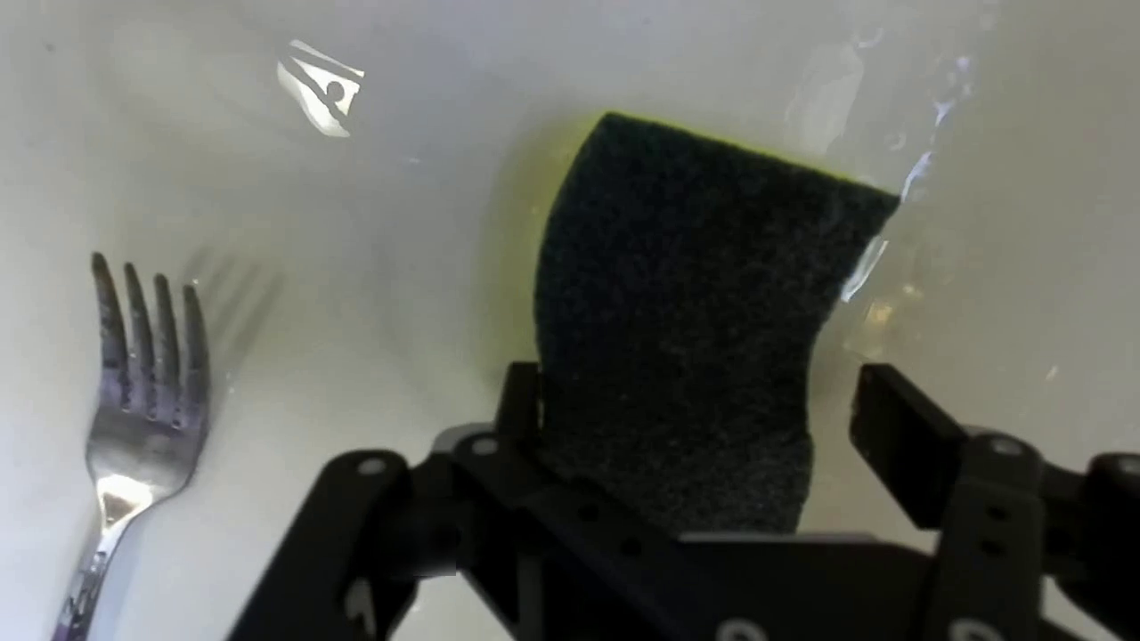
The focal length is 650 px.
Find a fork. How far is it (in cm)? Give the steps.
Pixel: (148, 425)
Edges: (86, 448), (197, 459)
Size in pixels = √((197 − 86)² + (459 − 448)²) = 112 px
Actual size ≈ 2.7 cm
Depth = focal length × actual size / size in pixels = 650 × 2.7 / 112 = 15.7 cm
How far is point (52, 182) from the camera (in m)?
0.154
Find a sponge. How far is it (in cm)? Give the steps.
Pixel: (706, 239)
Edges: (536, 286), (807, 371)
Size in pixels = √((807 − 536)² + (371 − 286)²) = 284 px
Actual size ≈ 7.5 cm
Depth = focal length × actual size / size in pixels = 650 × 7.5 / 284 = 17.2 cm
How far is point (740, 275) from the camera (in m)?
0.163
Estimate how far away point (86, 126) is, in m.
0.151
